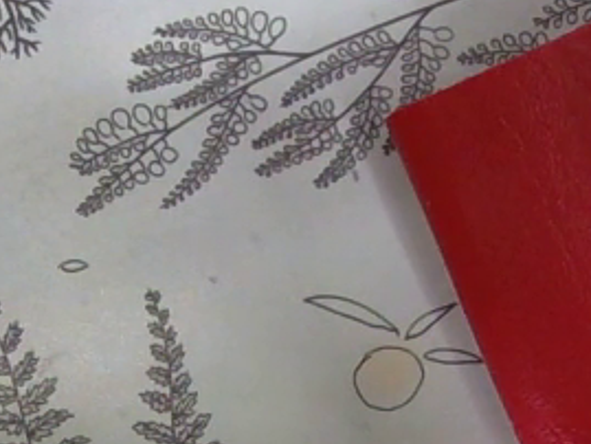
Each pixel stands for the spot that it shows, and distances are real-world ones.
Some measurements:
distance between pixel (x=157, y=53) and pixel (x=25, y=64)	1.6 cm
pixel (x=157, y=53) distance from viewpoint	10.6 cm
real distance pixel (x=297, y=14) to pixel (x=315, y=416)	5.0 cm
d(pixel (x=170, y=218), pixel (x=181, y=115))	1.3 cm
